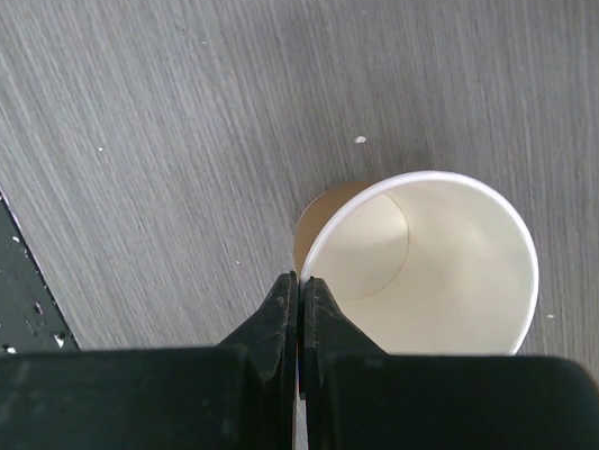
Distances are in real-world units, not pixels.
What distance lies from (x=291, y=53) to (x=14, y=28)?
0.130m

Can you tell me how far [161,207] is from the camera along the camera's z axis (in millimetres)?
241

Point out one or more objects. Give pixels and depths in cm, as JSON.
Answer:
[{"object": "small brown kraft paper cup", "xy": [417, 263], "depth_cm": 22.1}]

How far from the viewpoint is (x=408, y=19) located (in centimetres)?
21.8

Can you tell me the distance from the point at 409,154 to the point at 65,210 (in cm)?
18.8

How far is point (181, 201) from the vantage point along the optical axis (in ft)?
0.789

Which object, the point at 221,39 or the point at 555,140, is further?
the point at 555,140

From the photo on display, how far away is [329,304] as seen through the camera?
113mm

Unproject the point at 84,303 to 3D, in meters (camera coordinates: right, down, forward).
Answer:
(-0.124, 0.045, 0.256)

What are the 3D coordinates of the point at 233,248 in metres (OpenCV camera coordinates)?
(-0.037, 0.013, 0.251)

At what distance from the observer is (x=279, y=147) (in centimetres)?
23.4

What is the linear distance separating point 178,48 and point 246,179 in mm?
72

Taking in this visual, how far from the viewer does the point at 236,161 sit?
0.772ft

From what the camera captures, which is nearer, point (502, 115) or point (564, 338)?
point (502, 115)

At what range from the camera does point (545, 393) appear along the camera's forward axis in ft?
0.103

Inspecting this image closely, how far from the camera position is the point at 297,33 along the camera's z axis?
217 mm

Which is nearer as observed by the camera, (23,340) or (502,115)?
(502,115)

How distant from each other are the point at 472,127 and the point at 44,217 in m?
0.236
